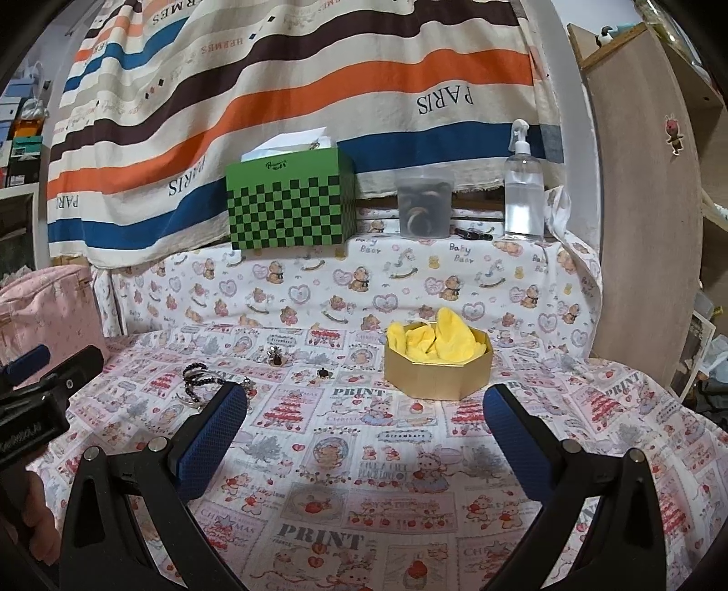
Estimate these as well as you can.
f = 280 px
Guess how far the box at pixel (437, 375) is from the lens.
256 mm
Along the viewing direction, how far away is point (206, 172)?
389 mm
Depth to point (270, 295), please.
434 mm
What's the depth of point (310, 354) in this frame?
370 mm
